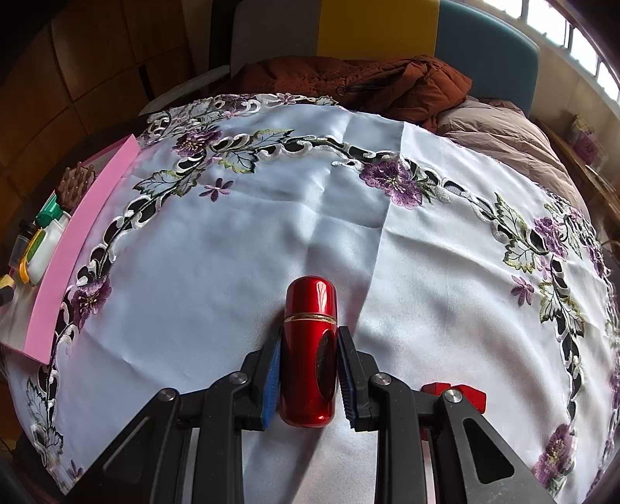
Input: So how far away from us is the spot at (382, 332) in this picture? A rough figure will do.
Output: About 0.12 m.
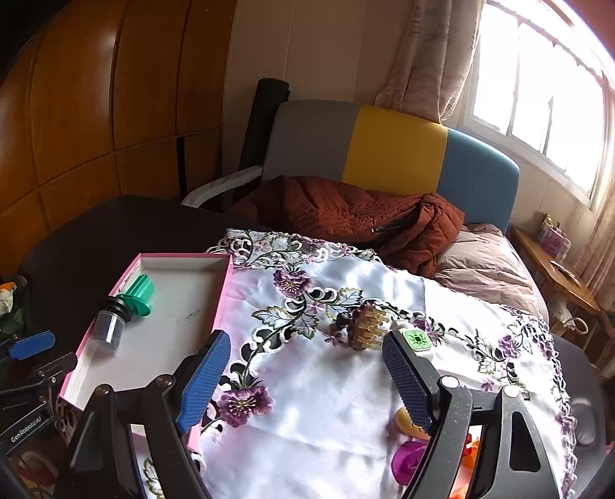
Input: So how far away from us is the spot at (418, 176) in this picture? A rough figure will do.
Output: About 0.78 m.
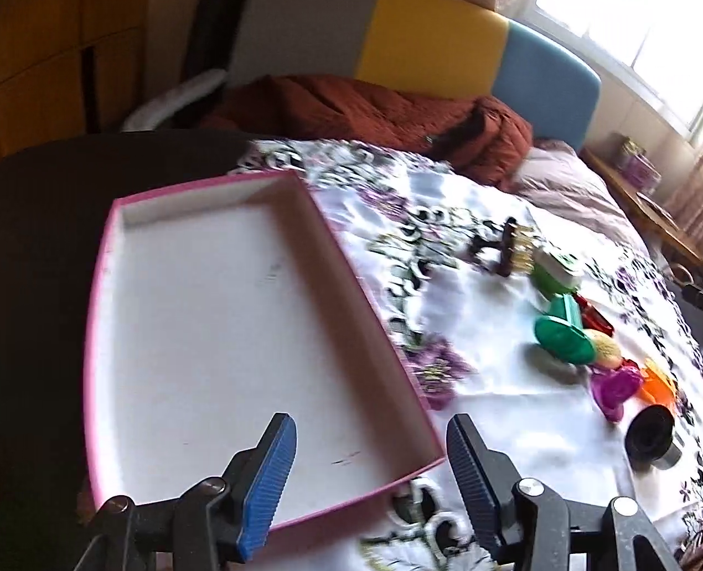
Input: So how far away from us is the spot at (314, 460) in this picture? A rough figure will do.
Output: About 0.17 m.
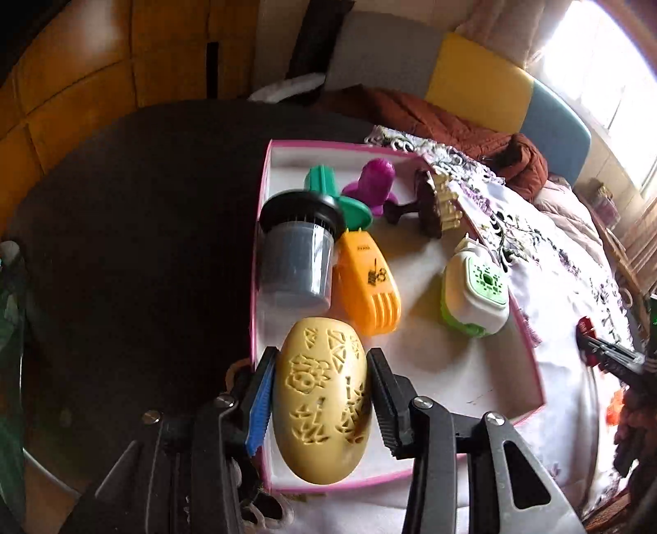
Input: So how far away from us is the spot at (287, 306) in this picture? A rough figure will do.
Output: About 0.14 m.
